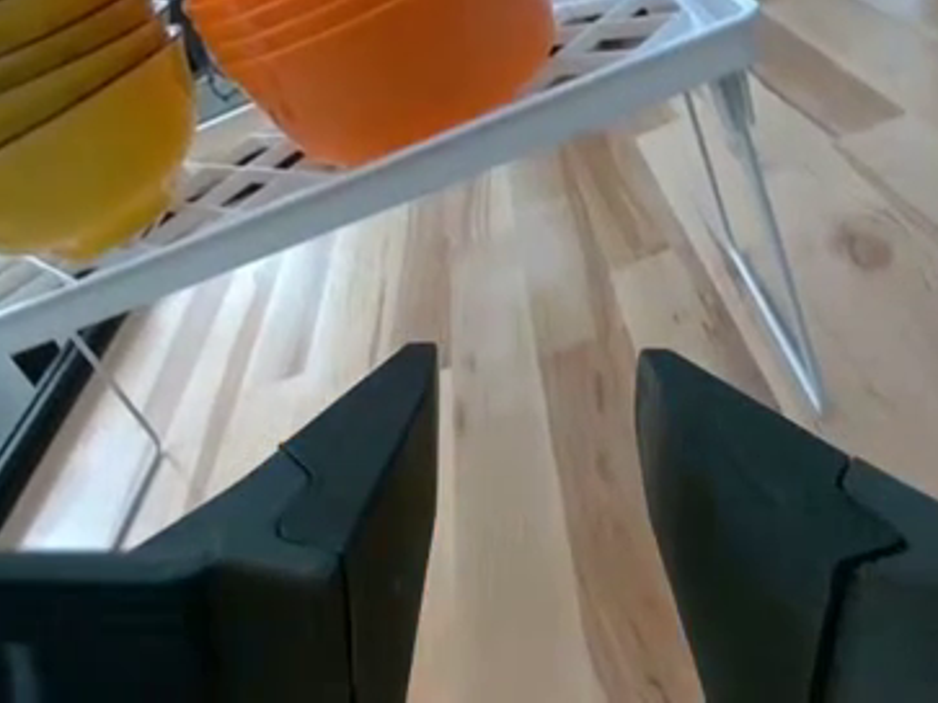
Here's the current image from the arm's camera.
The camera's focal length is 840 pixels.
I need the distance from the fingertips to the orange mini bowl at [427, 60]. (in centimeters) Number only. -> 15.5
